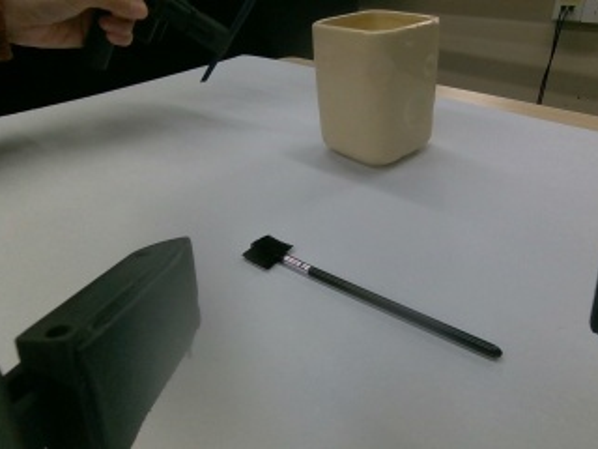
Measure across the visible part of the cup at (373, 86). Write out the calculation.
True span ≈ 9.9 cm
Endpoints: (316, 86), (434, 86)
Apparent span = 434 − 316 = 118 px
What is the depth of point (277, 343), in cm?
20.7
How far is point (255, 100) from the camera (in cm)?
51.2
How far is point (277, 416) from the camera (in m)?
0.17
